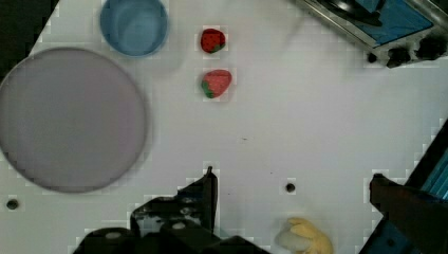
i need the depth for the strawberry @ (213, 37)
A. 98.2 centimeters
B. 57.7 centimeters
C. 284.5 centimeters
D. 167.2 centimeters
B
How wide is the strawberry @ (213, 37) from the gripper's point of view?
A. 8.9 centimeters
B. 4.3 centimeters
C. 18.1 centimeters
B
